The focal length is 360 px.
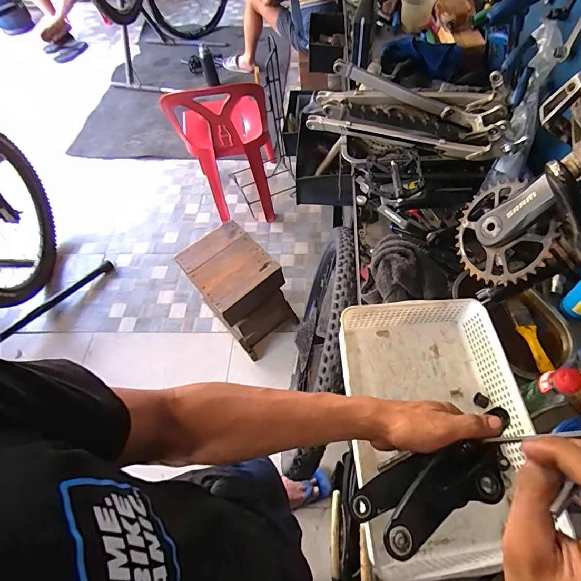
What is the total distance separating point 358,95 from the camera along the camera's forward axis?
789 millimetres

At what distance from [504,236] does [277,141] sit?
172.0cm

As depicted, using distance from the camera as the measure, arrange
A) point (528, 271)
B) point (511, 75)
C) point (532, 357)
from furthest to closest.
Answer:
point (511, 75) > point (532, 357) > point (528, 271)

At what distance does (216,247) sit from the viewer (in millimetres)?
1338

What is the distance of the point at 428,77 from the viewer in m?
0.904

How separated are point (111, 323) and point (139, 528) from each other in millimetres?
1559

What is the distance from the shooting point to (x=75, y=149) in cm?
217.1

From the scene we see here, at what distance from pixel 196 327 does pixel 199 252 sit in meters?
0.440

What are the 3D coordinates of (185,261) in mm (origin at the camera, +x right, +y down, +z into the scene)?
(-365, -115, 1322)

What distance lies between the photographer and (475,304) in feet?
1.930

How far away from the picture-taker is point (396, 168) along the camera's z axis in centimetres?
70.7

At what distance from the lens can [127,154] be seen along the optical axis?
2.151 metres

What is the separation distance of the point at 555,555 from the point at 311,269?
5.099 ft

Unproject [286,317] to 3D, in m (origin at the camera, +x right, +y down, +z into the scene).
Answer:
(-0.006, 0.104, 1.572)

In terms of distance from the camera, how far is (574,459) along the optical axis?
206 mm

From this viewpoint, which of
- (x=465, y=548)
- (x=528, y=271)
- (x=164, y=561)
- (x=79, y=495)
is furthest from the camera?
(x=465, y=548)

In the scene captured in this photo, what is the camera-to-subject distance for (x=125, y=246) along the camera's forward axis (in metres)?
1.856

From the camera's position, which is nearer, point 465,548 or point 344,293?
point 465,548

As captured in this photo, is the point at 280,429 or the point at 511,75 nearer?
the point at 280,429

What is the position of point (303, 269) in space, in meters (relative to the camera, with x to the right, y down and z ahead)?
(0.072, -0.112, 1.741)

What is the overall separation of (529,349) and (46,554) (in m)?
0.654

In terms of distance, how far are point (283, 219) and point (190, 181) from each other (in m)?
0.613
